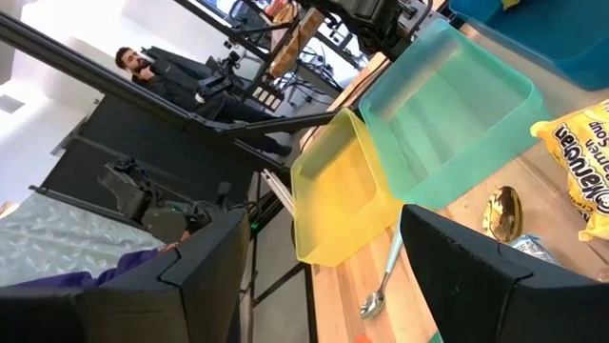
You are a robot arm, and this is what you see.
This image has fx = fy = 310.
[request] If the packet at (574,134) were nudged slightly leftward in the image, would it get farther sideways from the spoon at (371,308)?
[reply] No
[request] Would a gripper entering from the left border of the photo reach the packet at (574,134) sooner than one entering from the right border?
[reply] No
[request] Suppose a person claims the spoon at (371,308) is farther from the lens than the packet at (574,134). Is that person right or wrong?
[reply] Right
